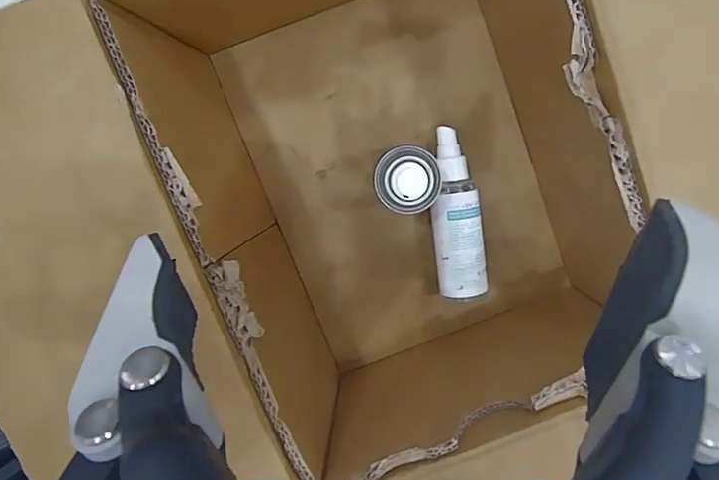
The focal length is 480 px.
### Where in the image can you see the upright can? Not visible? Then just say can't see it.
(404, 180)

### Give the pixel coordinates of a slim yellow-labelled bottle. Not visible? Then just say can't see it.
can't see it

